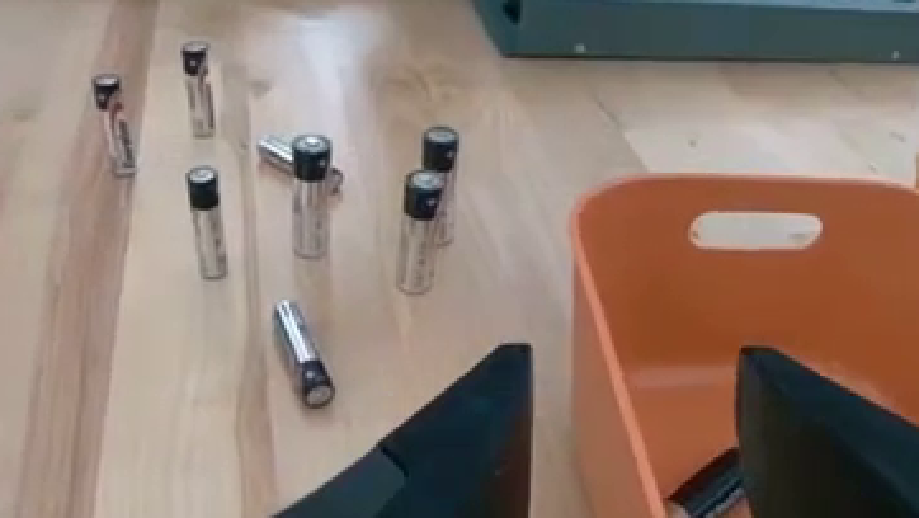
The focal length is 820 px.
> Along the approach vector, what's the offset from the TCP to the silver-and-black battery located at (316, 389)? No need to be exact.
5 in
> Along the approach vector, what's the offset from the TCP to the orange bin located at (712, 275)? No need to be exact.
6 in
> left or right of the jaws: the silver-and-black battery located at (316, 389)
left
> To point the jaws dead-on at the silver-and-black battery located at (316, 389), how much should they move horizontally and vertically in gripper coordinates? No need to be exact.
3 in to the left and 3 in down
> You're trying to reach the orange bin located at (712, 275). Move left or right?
right
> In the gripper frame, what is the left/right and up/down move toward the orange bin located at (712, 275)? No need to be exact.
2 in to the right and 2 in down
